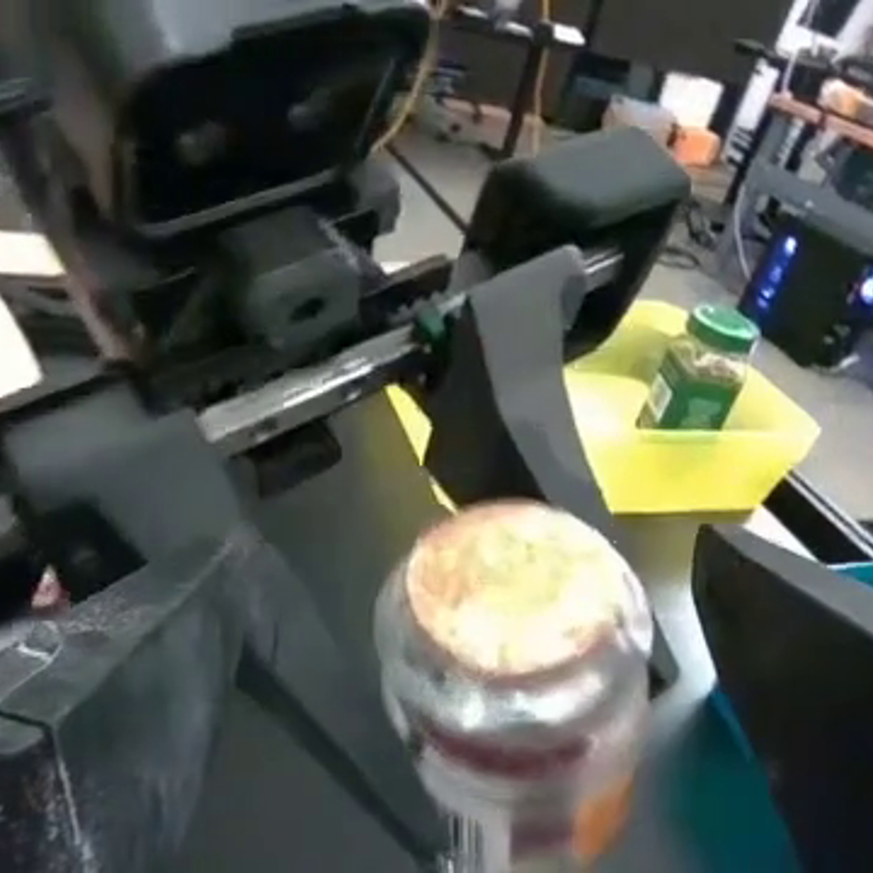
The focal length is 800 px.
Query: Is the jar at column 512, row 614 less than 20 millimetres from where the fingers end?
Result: yes
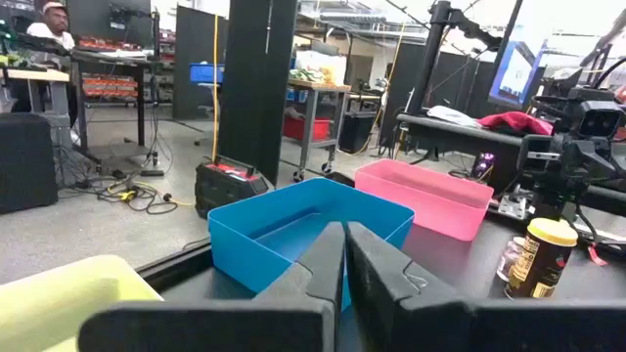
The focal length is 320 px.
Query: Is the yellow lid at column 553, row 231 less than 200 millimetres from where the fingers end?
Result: no
